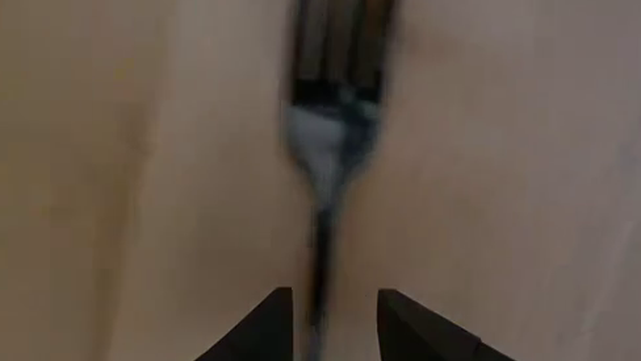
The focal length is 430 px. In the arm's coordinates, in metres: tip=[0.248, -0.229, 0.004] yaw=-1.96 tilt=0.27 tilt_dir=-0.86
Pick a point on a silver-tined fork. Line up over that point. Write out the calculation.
Silver-tined fork: at (325, 133)
Spot straight below the gripper: (333, 295)
Error right in the picture ≈ -0.002 m
Error up in the picture ≈ 0.045 m
Picture right, in the arm's axes = (cos(yaw), sin(yaw)) = (cos(-1.96), sin(-1.96)) = (-0.379, -0.925)
Picture up, in the arm's axes = (-sin(yaw), cos(yaw)) = (0.925, -0.379)
Move = error right × picture right + error up × picture up = -0.002 × (-0.379, -0.925) + 0.045 × (0.925, -0.379) = (0.042, -0.015) m
Goal = tip + move = (0.248, -0.229) + (0.042, -0.015) = (0.290, -0.244) m
Distance to move = √(0.042² + (-0.015)²) = 0.045 m
Lined up to begin with (within 0.02 m)? 0.045 ≥ 0.02, so no
